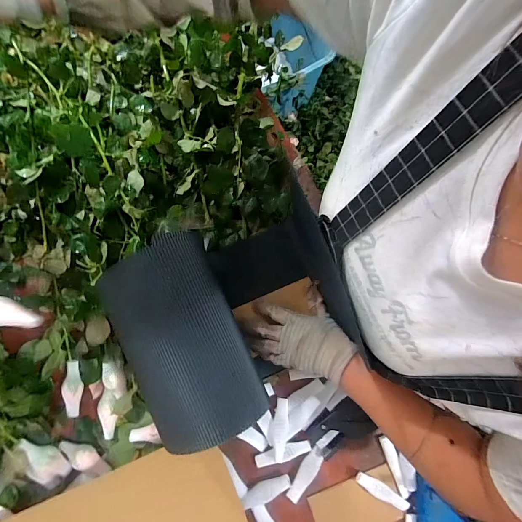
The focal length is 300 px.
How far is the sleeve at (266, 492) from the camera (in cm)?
46.1
